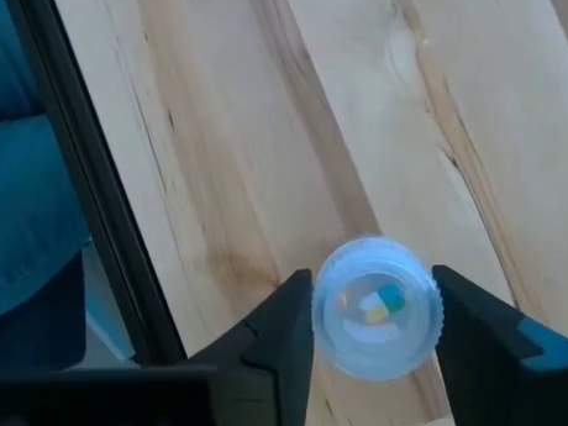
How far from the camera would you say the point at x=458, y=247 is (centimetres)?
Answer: Around 14.5 centimetres
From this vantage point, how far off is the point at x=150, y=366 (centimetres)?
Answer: Around 17.6 centimetres
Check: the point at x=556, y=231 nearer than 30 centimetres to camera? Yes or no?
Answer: Yes
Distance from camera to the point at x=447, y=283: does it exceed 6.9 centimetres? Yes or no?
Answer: Yes
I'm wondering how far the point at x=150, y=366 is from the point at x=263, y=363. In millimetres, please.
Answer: Around 134 millimetres
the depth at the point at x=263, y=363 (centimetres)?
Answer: Around 6.1 centimetres
